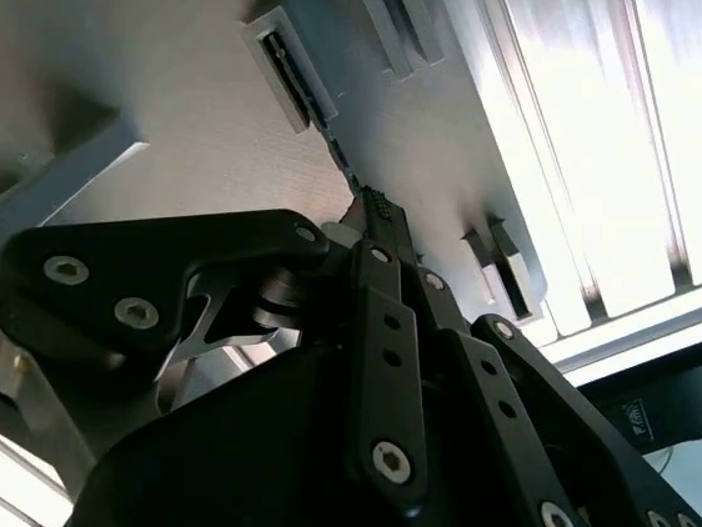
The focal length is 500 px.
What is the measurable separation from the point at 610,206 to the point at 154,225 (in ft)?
0.599

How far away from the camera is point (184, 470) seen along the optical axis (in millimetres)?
60

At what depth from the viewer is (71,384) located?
0.073 metres

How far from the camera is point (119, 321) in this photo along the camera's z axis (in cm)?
7.3

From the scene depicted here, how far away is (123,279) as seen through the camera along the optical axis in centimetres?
8.0

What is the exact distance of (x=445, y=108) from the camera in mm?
177

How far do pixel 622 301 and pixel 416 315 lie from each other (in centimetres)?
16.0

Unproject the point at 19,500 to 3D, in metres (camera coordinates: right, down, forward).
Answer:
(-0.204, 0.146, 0.299)

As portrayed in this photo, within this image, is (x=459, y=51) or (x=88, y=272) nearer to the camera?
(x=88, y=272)

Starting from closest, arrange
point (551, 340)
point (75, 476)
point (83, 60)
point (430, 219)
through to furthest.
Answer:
point (75, 476), point (83, 60), point (430, 219), point (551, 340)

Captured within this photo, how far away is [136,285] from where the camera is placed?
0.264 ft

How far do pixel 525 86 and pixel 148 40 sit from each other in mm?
132

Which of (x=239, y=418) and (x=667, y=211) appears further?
(x=667, y=211)

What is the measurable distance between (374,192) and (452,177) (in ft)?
0.140

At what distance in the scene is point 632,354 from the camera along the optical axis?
25.0 cm

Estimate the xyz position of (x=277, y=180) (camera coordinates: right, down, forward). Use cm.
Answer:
(-2.8, -3.2, 18.8)

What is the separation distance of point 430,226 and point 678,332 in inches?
5.61

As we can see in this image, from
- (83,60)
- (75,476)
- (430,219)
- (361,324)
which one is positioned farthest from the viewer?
(430,219)

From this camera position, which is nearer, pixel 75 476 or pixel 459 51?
pixel 75 476

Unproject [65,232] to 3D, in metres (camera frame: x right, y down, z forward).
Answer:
(-0.049, -0.005, 0.083)

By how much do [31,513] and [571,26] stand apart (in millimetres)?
392

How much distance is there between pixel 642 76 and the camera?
17.7cm

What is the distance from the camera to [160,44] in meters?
0.162
